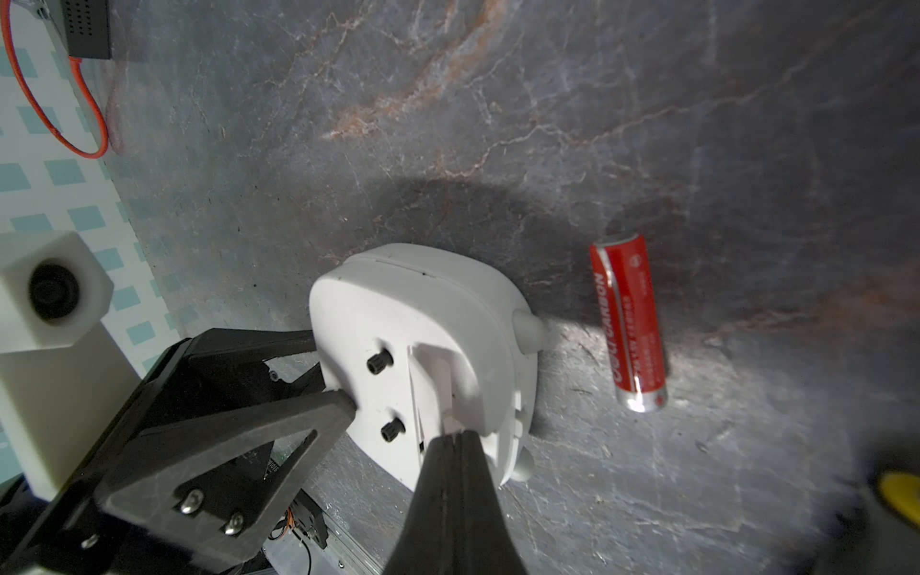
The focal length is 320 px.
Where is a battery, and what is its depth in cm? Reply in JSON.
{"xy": [628, 324], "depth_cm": 8.7}
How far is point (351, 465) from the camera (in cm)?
27.3
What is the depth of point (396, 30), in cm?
11.2
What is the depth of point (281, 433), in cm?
12.5
